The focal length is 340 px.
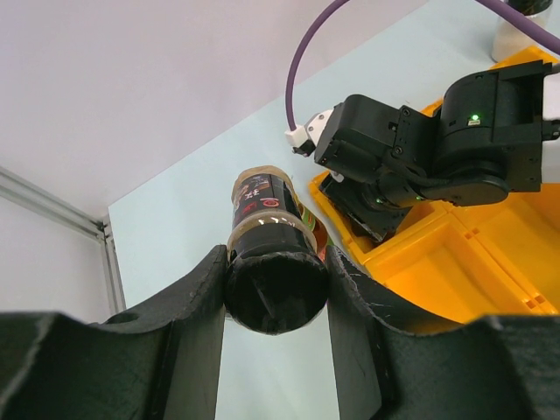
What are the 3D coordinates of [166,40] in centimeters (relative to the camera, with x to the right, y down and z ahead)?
(-18.1, -26.7, 52.7)

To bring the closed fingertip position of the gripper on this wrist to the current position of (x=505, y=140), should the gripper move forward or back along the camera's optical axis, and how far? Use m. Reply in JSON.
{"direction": "forward", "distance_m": 0.061}

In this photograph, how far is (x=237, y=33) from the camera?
1.849 ft

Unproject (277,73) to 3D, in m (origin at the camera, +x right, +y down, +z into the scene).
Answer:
(-0.010, -0.266, 0.653)

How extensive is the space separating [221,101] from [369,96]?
0.28m

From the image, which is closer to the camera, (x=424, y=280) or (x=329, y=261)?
(x=329, y=261)

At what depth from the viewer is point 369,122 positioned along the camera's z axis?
0.865ft

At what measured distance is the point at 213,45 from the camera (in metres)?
0.56

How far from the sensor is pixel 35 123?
1.781ft

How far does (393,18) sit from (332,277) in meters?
0.72

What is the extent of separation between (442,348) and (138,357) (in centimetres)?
4.4

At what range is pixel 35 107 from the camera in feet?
1.72

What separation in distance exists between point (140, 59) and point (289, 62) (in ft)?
0.87

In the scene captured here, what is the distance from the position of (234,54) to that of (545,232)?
0.54 metres

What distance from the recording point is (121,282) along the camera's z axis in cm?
63.7

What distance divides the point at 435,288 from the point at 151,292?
0.45m

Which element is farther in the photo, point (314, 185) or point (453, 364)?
point (314, 185)

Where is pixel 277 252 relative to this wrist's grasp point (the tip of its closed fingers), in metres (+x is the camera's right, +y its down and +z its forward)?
(0.000, -0.004, -0.033)

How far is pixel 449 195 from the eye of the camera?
9.99 inches

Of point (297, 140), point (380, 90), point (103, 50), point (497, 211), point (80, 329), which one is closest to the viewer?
point (80, 329)

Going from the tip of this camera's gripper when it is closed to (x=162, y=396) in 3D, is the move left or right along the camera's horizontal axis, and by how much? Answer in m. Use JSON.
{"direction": "left", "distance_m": 0.022}

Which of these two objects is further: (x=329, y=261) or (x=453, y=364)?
(x=329, y=261)

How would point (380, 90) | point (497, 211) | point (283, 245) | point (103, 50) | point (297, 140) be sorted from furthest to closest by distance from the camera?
1. point (380, 90)
2. point (103, 50)
3. point (497, 211)
4. point (297, 140)
5. point (283, 245)

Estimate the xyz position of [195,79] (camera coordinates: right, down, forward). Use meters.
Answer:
(-0.152, -0.232, 0.593)

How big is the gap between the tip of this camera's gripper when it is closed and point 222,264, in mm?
34

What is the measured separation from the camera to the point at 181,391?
0.07 meters

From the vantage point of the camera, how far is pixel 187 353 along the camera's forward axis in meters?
0.07
